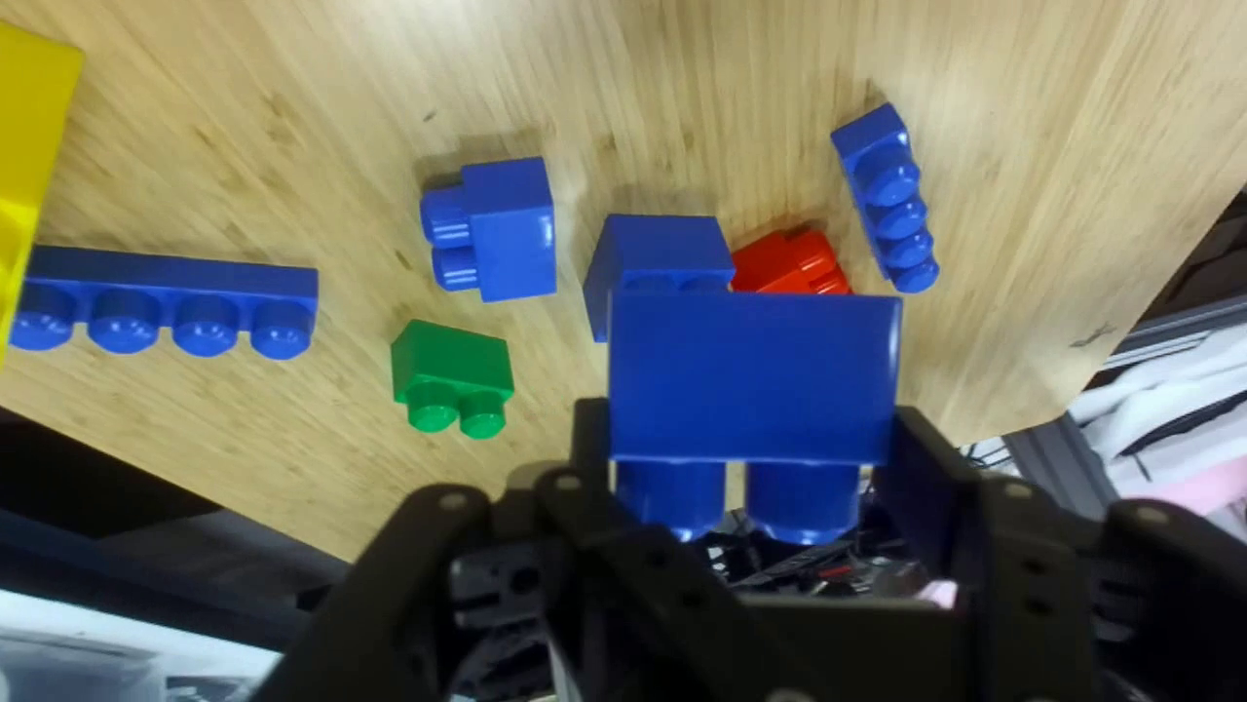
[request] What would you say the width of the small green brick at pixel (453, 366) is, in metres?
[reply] Approx. 0.068 metres.
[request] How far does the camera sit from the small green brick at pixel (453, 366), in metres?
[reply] Approx. 0.401 metres.
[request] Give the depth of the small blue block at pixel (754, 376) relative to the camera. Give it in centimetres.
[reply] Approx. 14.8 centimetres.
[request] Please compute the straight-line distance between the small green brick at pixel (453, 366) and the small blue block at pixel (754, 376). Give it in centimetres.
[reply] Approx. 28.1 centimetres.
